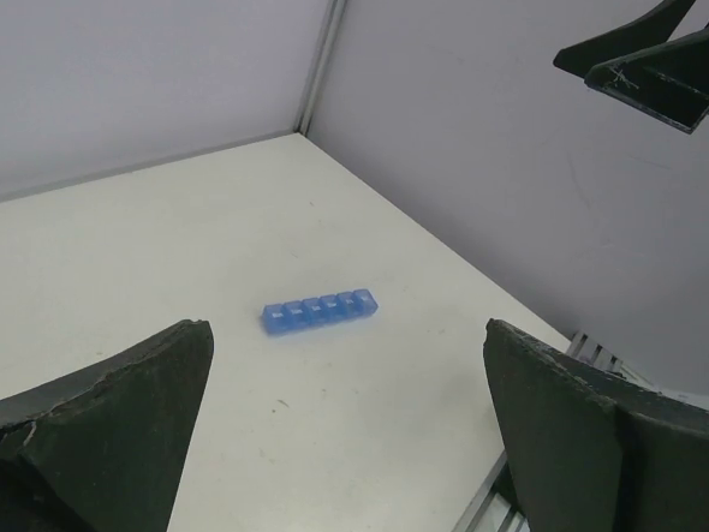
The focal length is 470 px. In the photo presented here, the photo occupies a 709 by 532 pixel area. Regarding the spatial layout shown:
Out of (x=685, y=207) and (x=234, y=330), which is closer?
(x=234, y=330)

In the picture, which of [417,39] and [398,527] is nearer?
[398,527]

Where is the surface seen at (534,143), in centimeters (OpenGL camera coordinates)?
(30.1, 20.6, -79.5)

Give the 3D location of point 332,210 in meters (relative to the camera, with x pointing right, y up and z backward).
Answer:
(-0.041, 0.101, -0.866)

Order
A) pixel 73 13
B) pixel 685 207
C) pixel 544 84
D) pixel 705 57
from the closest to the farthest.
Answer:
pixel 705 57 → pixel 73 13 → pixel 685 207 → pixel 544 84

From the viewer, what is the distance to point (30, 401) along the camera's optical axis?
7.9 centimetres

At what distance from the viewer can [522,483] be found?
11.4cm

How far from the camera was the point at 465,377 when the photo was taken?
2.242 ft

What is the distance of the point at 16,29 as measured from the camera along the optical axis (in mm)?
549

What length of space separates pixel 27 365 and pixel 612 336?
87.3cm

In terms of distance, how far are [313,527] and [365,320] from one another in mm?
302

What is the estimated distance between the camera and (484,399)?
66.1 centimetres

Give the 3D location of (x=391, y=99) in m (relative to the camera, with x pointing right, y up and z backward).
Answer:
(0.071, 0.326, -0.924)

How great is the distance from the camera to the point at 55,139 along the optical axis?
2.191 ft

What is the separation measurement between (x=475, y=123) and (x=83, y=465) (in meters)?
0.857

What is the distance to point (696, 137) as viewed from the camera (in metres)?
0.663

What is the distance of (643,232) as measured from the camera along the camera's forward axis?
0.745 metres

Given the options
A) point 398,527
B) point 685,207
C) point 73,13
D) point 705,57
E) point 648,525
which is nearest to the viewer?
point 648,525

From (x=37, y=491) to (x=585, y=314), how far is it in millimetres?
905

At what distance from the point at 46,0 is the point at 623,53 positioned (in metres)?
0.631

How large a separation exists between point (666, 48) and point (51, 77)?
684mm

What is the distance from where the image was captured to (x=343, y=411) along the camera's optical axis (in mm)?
577

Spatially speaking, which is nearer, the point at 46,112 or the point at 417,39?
the point at 46,112
